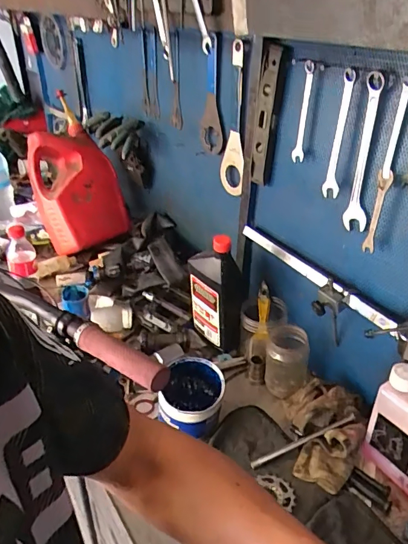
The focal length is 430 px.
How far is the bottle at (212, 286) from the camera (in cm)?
82.3
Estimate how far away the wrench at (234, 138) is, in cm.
79.2
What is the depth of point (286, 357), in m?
0.731
